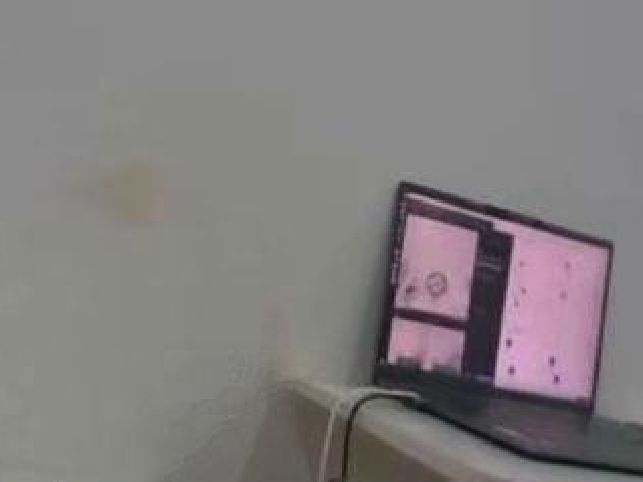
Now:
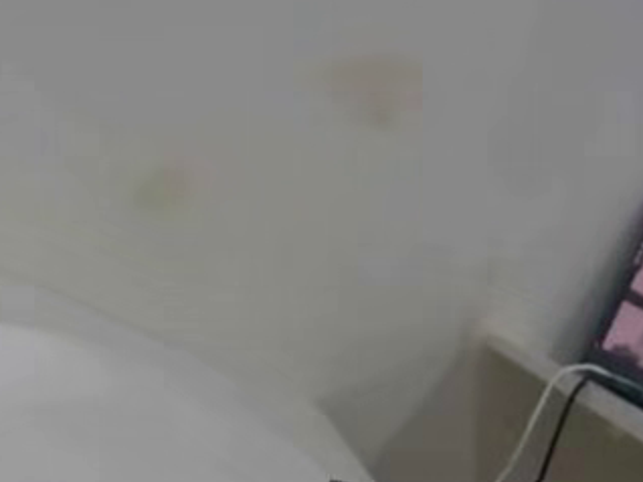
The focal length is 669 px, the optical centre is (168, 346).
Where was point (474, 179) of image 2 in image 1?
[233, 247]
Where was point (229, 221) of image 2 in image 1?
[22, 340]
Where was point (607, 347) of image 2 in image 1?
[392, 361]
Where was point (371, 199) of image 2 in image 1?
[147, 287]
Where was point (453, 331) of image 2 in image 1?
[259, 381]
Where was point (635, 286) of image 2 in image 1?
[399, 302]
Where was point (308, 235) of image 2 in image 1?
[99, 334]
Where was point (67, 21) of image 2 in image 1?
out of view
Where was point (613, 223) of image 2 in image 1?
[366, 253]
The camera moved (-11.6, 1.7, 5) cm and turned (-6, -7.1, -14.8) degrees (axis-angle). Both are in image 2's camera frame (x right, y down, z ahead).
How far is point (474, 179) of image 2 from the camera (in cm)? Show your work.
Match in image 1: (233, 247)
Lens distortion: small
Without the rotation = (233, 247) rotated by (6, 7.1, 14.8) degrees = (353, 204)
Parallax in x = 353 - 474 = -121 px
Pixels from centre = 353 - 168 = 185 px
Depth = (focal length * move right - pixels from centre * move ahead) / parallax = (669 * (-11.6) - 185 * 5) / (-121) = (-7760.4 - 925) / (-121) = -8685.4 / (-121) = 71.8 cm
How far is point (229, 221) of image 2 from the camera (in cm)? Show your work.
Match in image 1: (22, 340)
Lens distortion: small
Without the rotation = (22, 340) rotated by (6, 7.1, 14.8) degrees = (120, 245)
Parallax in x = 120 - 229 = -109 px
Pixels from centre = 120 - 168 = -48 px
Depth = (focal length * move right - pixels from centre * move ahead) / parallax = (669 * (-11.6) - (-48) * 5) / (-109) = (-7760.4 - (-240)) / (-109) = -7520.4 / (-109) = 69.0 cm
